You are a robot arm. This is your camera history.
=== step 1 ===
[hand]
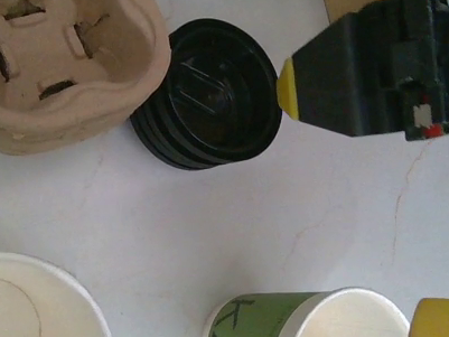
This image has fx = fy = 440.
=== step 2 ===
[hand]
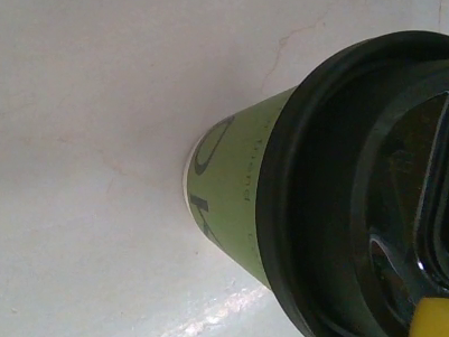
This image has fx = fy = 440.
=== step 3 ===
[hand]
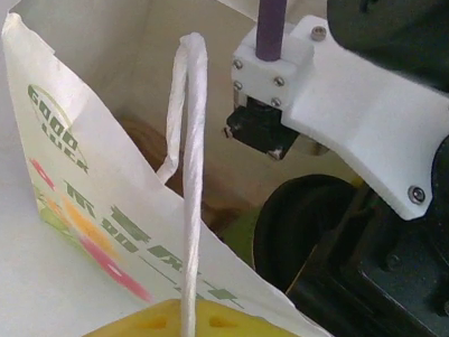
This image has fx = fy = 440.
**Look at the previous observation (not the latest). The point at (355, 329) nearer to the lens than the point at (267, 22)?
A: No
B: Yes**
B: Yes

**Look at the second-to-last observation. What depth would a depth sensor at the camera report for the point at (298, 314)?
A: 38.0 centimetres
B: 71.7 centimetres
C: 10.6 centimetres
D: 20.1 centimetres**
C: 10.6 centimetres

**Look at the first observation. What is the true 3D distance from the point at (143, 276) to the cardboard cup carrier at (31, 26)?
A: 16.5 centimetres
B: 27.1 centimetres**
A: 16.5 centimetres

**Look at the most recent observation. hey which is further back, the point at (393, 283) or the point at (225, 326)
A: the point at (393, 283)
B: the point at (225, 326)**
A: the point at (393, 283)

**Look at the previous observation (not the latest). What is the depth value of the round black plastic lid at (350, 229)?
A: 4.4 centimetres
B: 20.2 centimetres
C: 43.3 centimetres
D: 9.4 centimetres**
D: 9.4 centimetres

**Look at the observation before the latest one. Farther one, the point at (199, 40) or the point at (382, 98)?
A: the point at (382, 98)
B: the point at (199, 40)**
B: the point at (199, 40)

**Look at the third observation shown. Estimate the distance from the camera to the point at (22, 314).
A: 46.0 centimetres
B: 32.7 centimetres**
B: 32.7 centimetres

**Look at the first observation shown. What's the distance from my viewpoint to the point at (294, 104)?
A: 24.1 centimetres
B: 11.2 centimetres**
A: 24.1 centimetres

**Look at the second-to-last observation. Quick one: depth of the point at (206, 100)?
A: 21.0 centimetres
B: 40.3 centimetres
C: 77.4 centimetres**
A: 21.0 centimetres

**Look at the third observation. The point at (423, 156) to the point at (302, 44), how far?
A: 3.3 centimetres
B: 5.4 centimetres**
B: 5.4 centimetres

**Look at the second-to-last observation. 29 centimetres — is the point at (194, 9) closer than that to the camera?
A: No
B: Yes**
B: Yes

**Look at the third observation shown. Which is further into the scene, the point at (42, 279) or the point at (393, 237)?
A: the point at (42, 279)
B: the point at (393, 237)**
A: the point at (42, 279)

